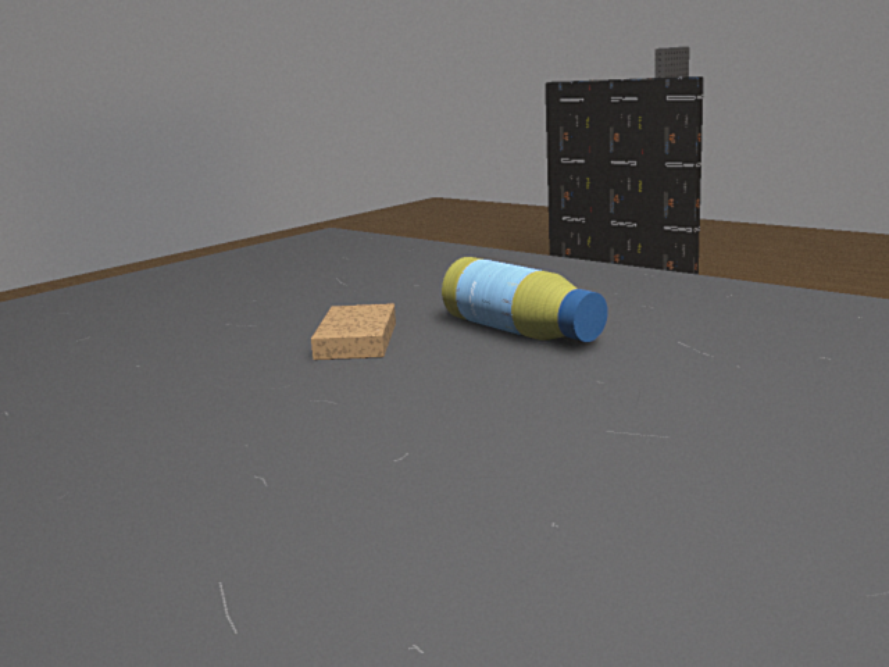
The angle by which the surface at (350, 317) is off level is 0°.
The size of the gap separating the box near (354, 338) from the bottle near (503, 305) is 0.034m.
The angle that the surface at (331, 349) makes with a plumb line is 0°.
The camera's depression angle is 17°.
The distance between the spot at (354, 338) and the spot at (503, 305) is 0.094m.
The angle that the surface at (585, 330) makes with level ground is 89°.
